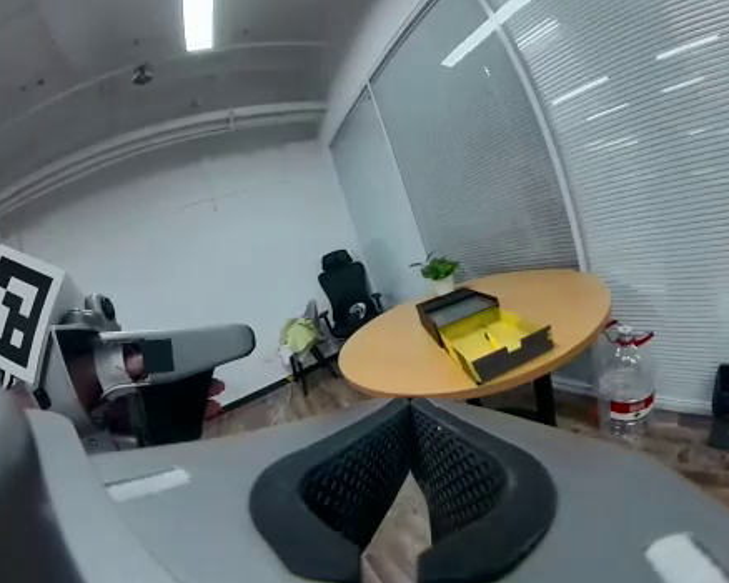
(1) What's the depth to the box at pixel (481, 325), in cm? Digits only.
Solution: 67.1
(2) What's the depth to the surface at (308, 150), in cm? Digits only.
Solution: 277.7
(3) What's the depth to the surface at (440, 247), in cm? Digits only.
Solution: 167.5
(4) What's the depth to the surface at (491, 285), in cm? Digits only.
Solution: 106.5
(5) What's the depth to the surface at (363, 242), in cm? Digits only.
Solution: 271.0
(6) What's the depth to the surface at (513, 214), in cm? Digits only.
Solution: 108.7
